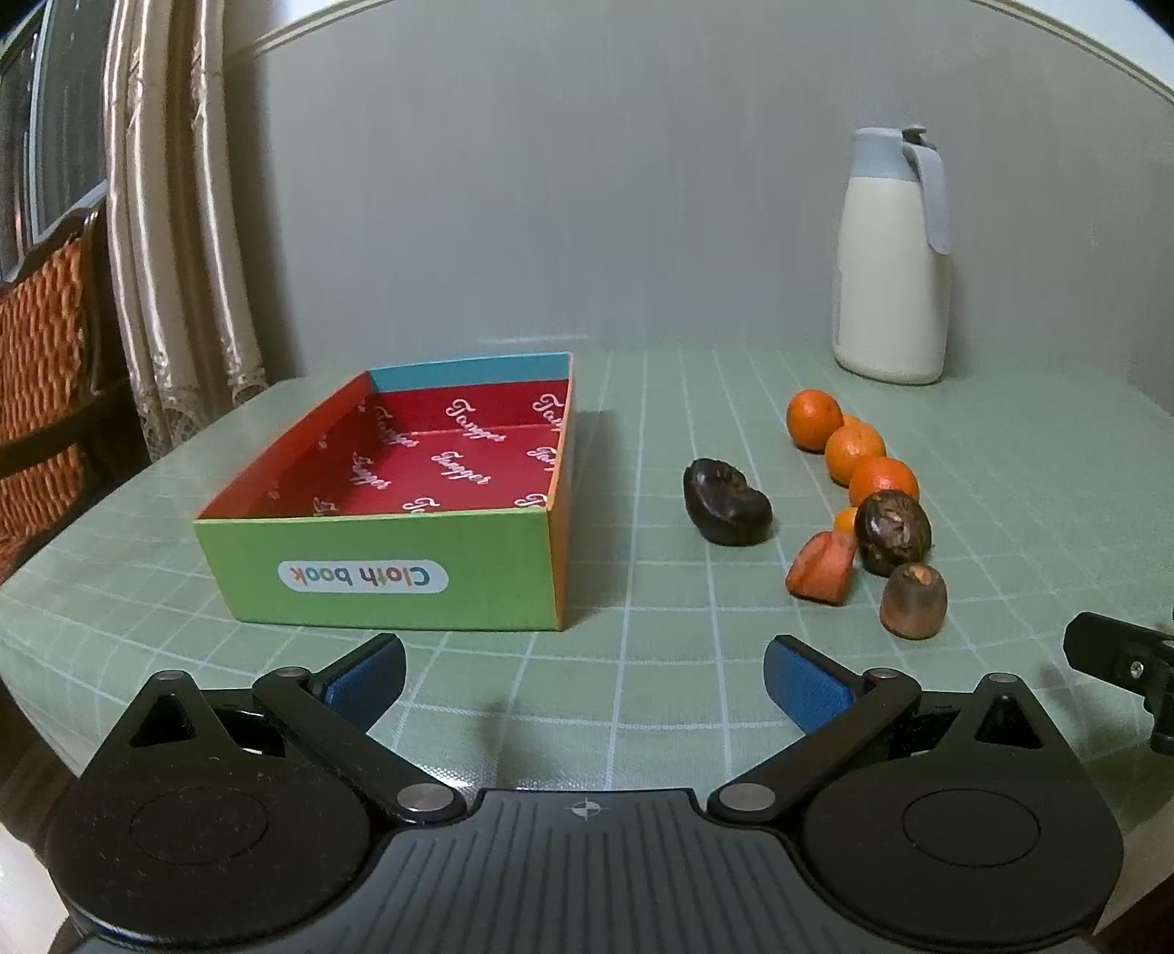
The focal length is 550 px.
(1) Suppose wrapping paper unrolled sideways across the frame reached the dark brown wrinkled fruit near <731, 514> first and the dark brown round fruit near <915, 597> second. Which edge, left or right, did it start at?
Solution: Left
(2) Asked to hand over the left-hand one of the two as seen in the picture, which would you give, the dark brown wrinkled fruit near <731, 514> or the dark brown round fruit near <915, 597>?
Solution: The dark brown wrinkled fruit
(3) If this photo were rotated 90 degrees counterclockwise, would the box near <397, 459> end up nearer the top or bottom?
Solution: Bottom
